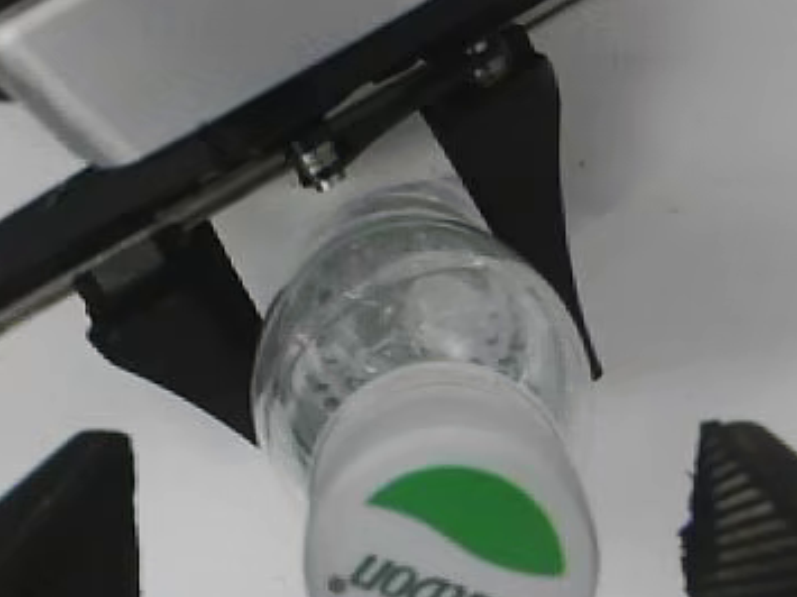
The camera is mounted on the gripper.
The distance from the fingertips to the cap near (450, 564) is 1.4 centimetres.
